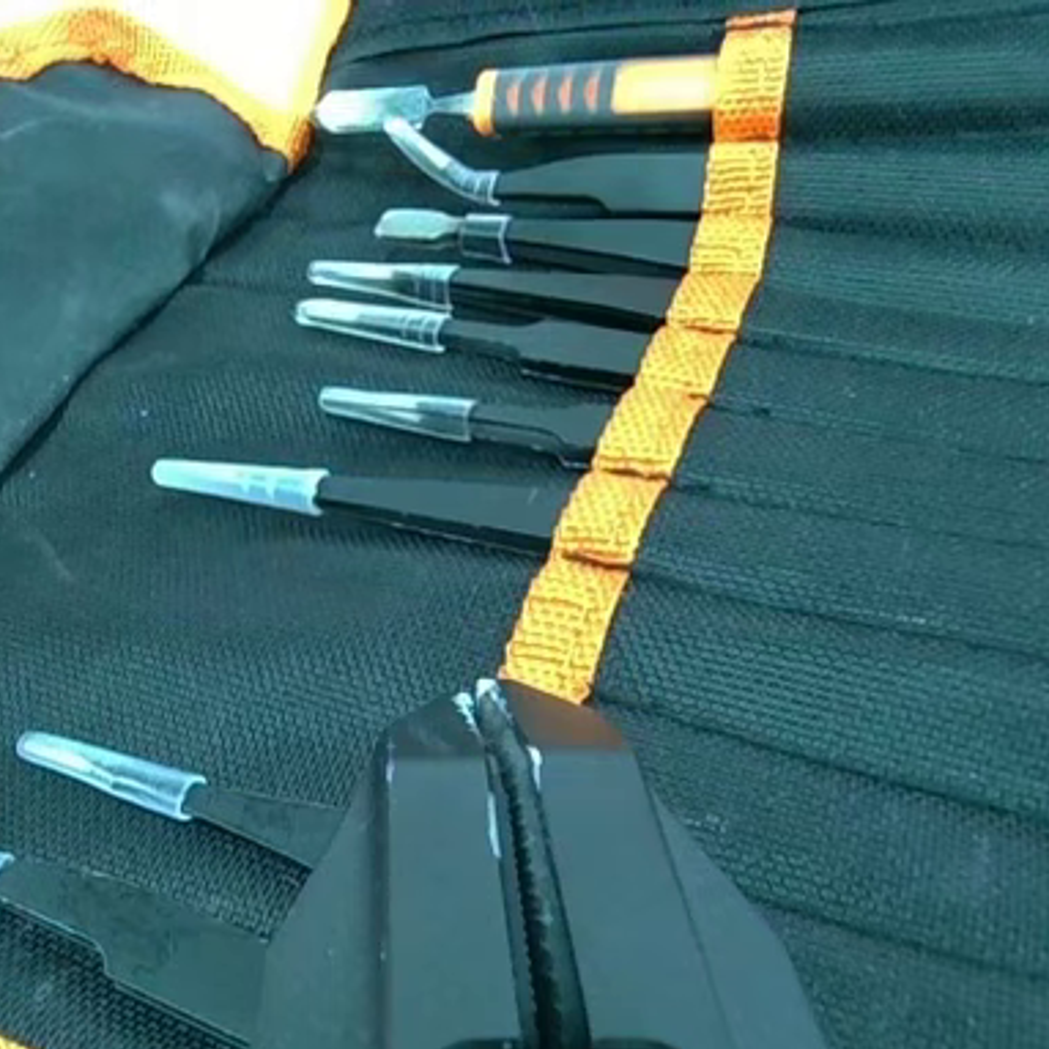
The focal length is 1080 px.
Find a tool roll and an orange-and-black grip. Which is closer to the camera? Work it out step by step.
Tool roll: at (896, 562), depth ≈ 11.1 cm
Orange-and-black grip: at (614, 94), depth ≈ 16.4 cm
Compare the depths: 11.1 < 16.4
Answer: tool roll
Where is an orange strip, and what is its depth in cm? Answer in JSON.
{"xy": [554, 642], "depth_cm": 11.2}
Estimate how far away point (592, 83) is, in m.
0.17
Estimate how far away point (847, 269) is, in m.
0.14
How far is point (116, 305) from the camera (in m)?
0.17
